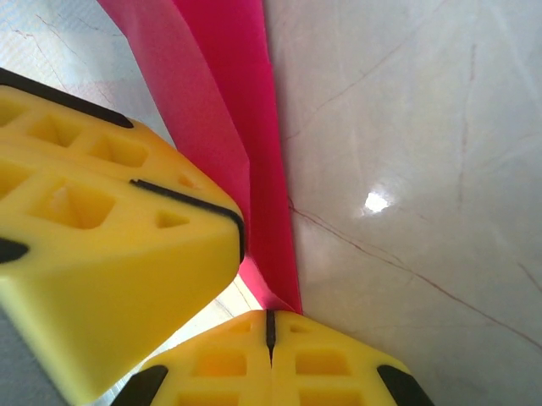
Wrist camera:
[INFO] measured distance the spot at pixel (118, 94) to the pale marbled tabletop at (406, 168): 10 centimeters
[INFO] farther target (the spot at pixel (240, 276), the spot at pixel (371, 206)): the spot at pixel (240, 276)
[INFO] the pale marbled tabletop at (406, 168) z-depth: 6 centimeters
[INFO] depth of the spot at pixel (350, 218): 7 centimeters
[INFO] true distance the spot at pixel (394, 322) to the spot at pixel (350, 218): 2 centimeters
[INFO] measured depth of the spot at pixel (392, 232): 6 centimeters
[INFO] foreground pick, the spot at pixel (118, 94) vs the spot at pixel (311, 378): the spot at pixel (311, 378)
[INFO] the spot at pixel (394, 322) range from camera: 7 centimeters
